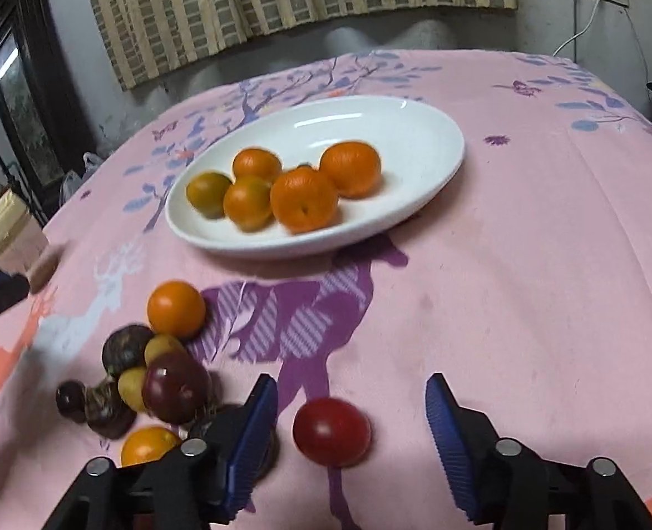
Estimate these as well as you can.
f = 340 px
Q: depth from camera for the surface at column 587, row 242
A: 0.17 m
Q: What's the z-distance of the lone orange at column 177, row 308 from the camera?
A: 0.19 m
Q: Where along the depth axis is the pink deer-print tablecloth at column 544, row 261, counting from the camera?
A: 0.17 m
Q: Farther one, the glossy red fruit at column 332, row 431 or the surface at column 351, row 384?
A: the surface at column 351, row 384
Q: depth of the surface at column 273, row 313
A: 0.19 m
